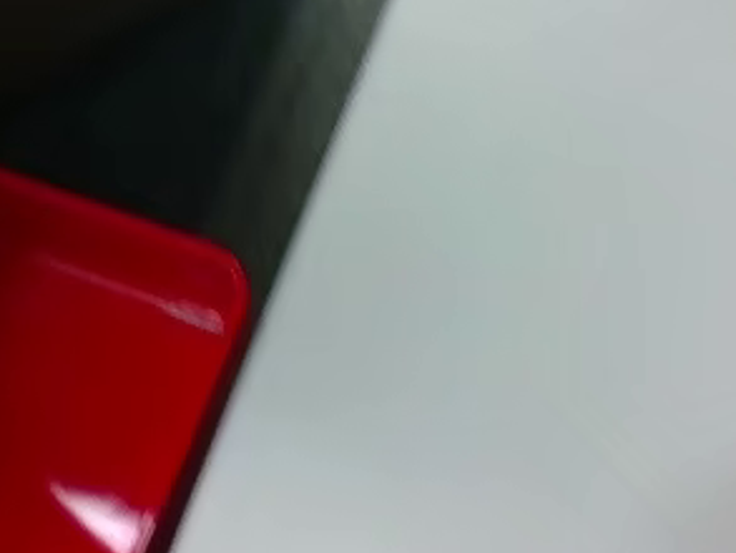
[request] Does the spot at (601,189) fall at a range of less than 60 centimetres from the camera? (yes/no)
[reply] Yes
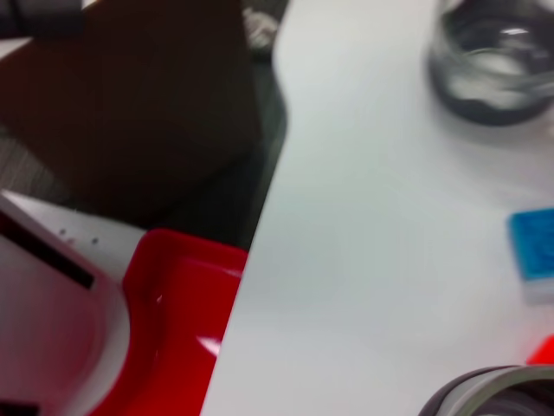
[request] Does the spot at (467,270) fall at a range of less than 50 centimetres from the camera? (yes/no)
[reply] Yes
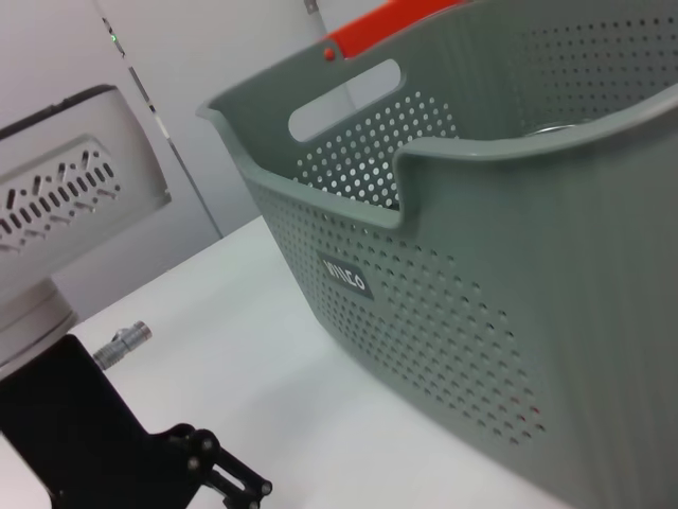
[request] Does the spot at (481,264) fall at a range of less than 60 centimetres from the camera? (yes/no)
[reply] Yes
